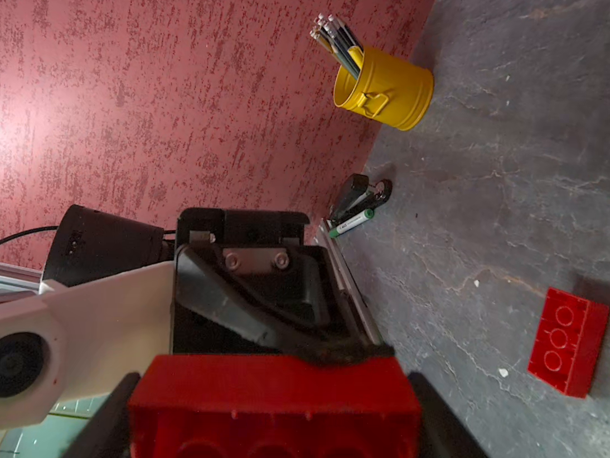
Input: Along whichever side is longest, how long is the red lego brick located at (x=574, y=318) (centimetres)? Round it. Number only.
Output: 6
